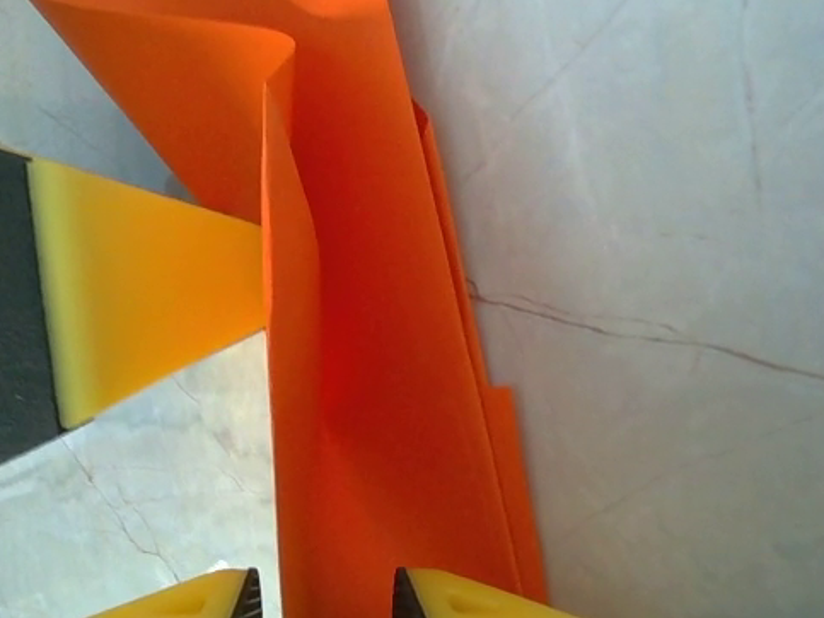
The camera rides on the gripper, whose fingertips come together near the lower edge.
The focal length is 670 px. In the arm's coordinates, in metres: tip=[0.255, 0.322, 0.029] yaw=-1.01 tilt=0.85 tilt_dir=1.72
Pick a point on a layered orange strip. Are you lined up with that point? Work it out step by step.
Layered orange strip: pixel (246, 50)
Spot straight below the gripper: (382, 575)
Gap right in the image ≈ -0.027 m
Gap up in the image ≈ 0.081 m
Image right, in the arm's axes = (cos(yaw), sin(yaw)) = (cos(-1.01), sin(-1.01)) = (0.532, -0.847)
Image up, in the arm's axes = (-sin(yaw), cos(yaw)) = (0.847, 0.532)
Move = gap right × image right + gap up × image up = -0.027 × (0.532, -0.847) + 0.081 × (0.847, 0.532) = (0.054, 0.066) m
New position = tip + move = (0.255, 0.322) + (0.054, 0.066) = (0.309, 0.388) m
Distance to move = √(0.054² + 0.066²) = 0.085 m
Lined up (within 0.02 m)? 0.085 ≥ 0.02, so no
